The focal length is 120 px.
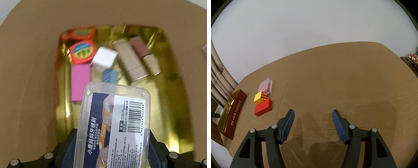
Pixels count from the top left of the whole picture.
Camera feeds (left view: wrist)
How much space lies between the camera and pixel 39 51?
0.243 meters

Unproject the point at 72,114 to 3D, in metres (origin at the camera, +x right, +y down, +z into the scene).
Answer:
(-0.050, 0.048, 0.193)

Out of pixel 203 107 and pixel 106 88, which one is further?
pixel 203 107

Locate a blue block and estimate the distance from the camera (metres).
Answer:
(111,76), 0.180 metres

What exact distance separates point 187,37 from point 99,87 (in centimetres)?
28.7

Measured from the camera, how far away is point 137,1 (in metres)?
0.296

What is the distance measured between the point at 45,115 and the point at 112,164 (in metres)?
0.158

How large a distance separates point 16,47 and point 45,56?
0.112 meters

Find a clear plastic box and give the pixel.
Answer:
(114, 135)

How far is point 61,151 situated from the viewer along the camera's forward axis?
76 mm

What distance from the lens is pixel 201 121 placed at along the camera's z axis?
0.181 metres

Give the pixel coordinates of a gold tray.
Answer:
[173, 103]

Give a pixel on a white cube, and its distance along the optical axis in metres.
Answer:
[105, 58], 0.189 metres

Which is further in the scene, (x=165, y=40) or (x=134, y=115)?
(x=165, y=40)

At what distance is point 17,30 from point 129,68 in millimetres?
343

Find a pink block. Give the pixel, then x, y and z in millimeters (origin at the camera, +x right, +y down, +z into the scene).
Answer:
(81, 83), at (-35, -2, 190)

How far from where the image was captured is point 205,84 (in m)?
0.206

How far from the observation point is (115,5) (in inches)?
11.35

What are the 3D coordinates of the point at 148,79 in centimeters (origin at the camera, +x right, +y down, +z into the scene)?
(7.9, -1.0, 21.0)

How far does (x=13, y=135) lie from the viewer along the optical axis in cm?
18.3

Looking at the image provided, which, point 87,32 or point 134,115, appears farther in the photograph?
point 87,32

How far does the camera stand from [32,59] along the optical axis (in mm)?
237
